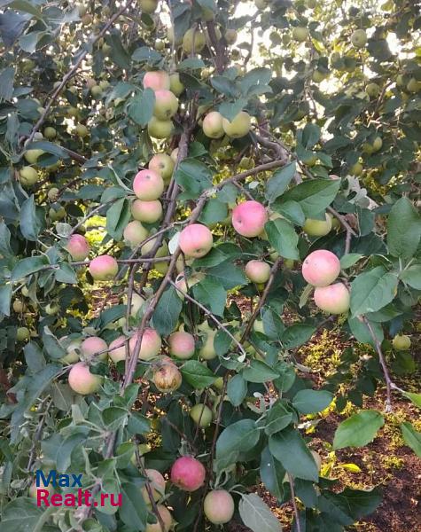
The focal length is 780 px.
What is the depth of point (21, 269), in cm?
129.7
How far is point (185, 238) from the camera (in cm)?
125.0
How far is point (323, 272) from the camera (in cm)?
122.3
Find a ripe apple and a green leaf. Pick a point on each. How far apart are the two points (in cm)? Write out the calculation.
Ripe apple: at (321, 268), depth: about 122.2 cm
Green leaf: at (313, 195), depth: about 123.3 cm
Difference across the image: about 11.5 cm
Depth difference = 123.3 - 122.2 = 1.1 cm
Straight-line distance = sqrt(difference across the image^2 + depth difference^2) = sqrt(11.5^2 + 1.1^2) = 11.6 cm
